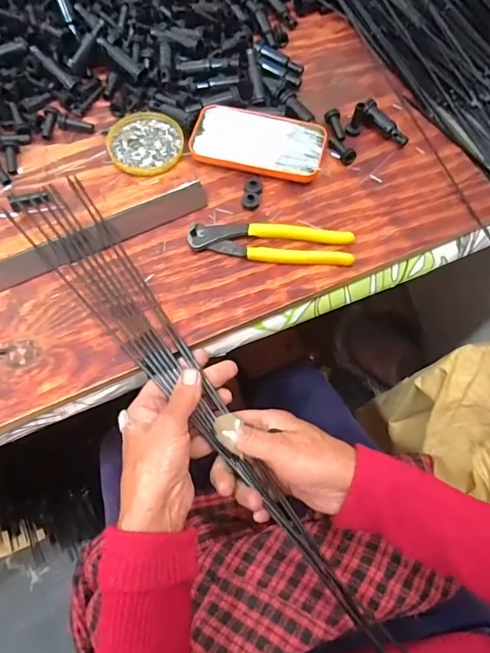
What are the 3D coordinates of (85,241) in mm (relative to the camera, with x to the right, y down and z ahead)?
(-158, -84, 457)

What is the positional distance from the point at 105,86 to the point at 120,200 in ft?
0.561

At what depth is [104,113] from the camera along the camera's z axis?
0.545 metres

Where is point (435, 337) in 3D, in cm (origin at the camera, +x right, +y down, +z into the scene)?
(49.7, 3.0, 120.8)

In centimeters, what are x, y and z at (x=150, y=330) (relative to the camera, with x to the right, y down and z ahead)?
(-8.8, 0.3, 43.1)

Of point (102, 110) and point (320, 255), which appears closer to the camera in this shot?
point (320, 255)

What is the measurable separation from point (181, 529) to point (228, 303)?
0.667 ft

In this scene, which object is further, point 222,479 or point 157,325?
point 157,325

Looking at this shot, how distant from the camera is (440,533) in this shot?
0.340 metres

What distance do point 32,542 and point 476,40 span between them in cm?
120.5

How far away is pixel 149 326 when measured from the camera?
432 mm

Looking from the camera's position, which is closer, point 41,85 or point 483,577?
point 483,577

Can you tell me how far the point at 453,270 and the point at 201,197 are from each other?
0.819 m

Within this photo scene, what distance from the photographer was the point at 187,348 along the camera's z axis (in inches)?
16.60

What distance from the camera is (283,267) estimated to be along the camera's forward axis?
0.467m

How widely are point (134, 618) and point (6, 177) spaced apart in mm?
446

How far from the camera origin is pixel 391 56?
1.949ft

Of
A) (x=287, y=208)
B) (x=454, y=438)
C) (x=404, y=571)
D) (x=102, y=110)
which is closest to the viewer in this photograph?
(x=404, y=571)

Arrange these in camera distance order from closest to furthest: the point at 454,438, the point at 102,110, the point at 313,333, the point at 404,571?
1. the point at 404,571
2. the point at 102,110
3. the point at 454,438
4. the point at 313,333

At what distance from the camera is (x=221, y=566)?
0.433 metres

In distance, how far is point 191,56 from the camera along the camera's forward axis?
57.9 centimetres

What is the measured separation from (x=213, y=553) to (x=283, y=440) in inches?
6.32

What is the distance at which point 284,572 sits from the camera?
42.6 centimetres
